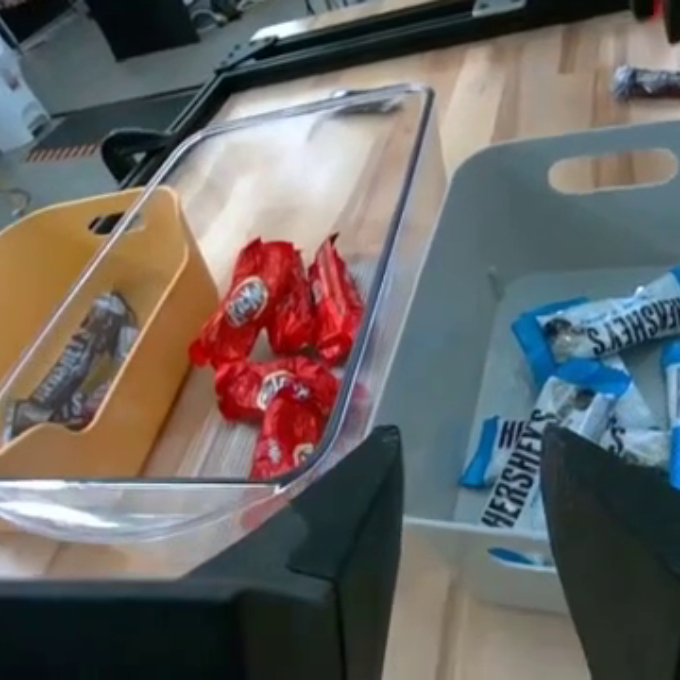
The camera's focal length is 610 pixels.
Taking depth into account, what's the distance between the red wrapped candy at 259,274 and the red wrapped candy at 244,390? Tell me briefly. Straight line: 2.9 inches.
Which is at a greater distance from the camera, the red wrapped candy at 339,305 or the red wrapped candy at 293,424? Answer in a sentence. I think the red wrapped candy at 339,305.
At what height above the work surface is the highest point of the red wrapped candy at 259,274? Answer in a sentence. Its top is 1.7 inches up.
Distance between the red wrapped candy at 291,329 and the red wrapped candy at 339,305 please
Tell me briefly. Around 1.1 inches, point to point.
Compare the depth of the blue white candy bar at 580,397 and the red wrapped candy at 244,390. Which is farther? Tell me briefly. The red wrapped candy.
